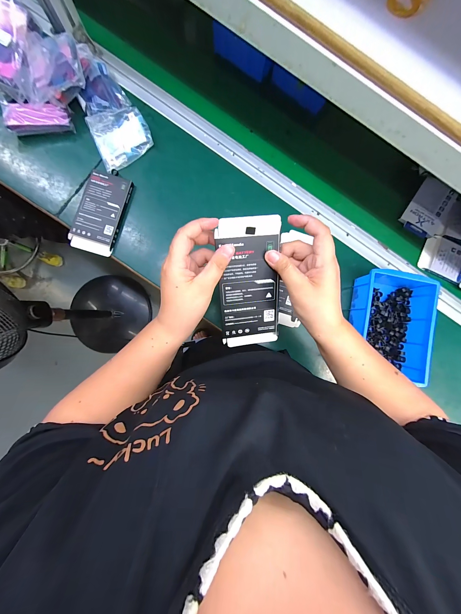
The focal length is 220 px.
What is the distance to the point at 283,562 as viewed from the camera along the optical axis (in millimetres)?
122

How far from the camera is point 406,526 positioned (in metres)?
0.12

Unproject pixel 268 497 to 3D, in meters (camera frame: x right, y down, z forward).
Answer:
(0.025, 0.124, 0.146)

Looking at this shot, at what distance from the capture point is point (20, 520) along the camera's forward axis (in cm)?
12.2

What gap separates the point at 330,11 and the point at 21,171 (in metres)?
0.54

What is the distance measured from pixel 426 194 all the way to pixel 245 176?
378 mm

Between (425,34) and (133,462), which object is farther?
(425,34)

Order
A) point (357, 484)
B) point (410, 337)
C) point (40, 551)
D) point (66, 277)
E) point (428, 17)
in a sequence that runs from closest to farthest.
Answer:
point (40, 551), point (357, 484), point (428, 17), point (410, 337), point (66, 277)

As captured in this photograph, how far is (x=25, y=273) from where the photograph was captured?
1.09 meters

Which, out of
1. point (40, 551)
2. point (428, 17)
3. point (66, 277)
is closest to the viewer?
point (40, 551)

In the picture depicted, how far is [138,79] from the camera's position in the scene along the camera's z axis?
45.2 cm

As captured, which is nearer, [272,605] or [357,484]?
[272,605]

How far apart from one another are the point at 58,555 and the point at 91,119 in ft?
1.96

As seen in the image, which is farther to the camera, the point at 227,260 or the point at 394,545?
the point at 227,260

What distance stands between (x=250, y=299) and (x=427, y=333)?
1.201 feet

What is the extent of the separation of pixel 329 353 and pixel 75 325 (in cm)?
117.8

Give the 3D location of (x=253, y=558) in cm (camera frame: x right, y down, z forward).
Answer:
(1.3, 13.7, 12.2)

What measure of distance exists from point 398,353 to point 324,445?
1.310ft

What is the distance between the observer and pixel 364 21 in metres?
0.25

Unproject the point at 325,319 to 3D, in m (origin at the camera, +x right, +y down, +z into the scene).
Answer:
(0.108, 0.015, 0.256)

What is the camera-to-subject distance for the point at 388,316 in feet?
1.49

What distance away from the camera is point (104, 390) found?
24.8 cm

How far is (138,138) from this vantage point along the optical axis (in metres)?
0.43
